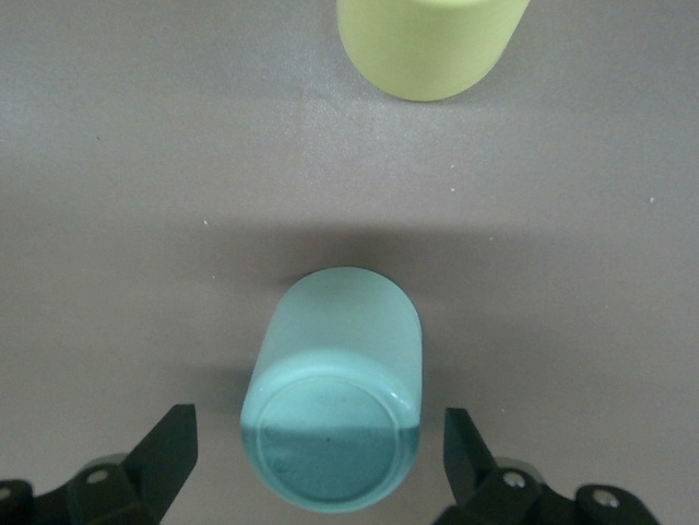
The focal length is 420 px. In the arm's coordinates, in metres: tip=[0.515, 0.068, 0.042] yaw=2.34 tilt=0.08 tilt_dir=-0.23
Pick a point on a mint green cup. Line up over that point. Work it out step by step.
Mint green cup: at (339, 372)
Going straight down, the gripper lands at: (324, 418)
Gap right in the image ≈ 0.009 m
Gap up in the image ≈ 0.034 m
Image right, in the arm's axes = (cos(yaw), sin(yaw)) = (cos(2.34), sin(2.34)) = (-0.696, 0.718)
Image up, in the arm's axes = (-sin(yaw), cos(yaw)) = (-0.718, -0.696)
Move = gap right × image right + gap up × image up = 0.009 × (-0.696, 0.718) + 0.034 × (-0.718, -0.696) = (-0.031, -0.017) m
Target = tip + move = (0.515, 0.068) + (-0.031, -0.017) = (0.484, 0.051) m
Length of the move = √((-0.031)² + (-0.017)²) = 0.035 m
Lined up before the move (within 0.02 m)? 0.035 ≥ 0.02, so no
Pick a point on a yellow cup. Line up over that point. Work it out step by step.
Yellow cup: at (430, 44)
Going straight down, the gripper lands at: (324, 418)
Gap right in the image ≈ 0.037 m
Gap up in the image ≈ 0.131 m
Image right, in the arm's axes = (cos(yaw), sin(yaw)) = (cos(2.34), sin(2.34)) = (-0.696, 0.718)
Image up, in the arm's axes = (-sin(yaw), cos(yaw)) = (-0.718, -0.696)
Move = gap right × image right + gap up × image up = 0.037 × (-0.696, 0.718) + 0.131 × (-0.718, -0.696) = (-0.120, -0.065) m
Target = tip + move = (0.515, 0.068) + (-0.120, -0.065) = (0.395, 0.003) m
Length of the move = √((-0.120)² + (-0.065)²) = 0.136 m
Lined up before the move (within 0.02 m)? 0.136 ≥ 0.02, so no
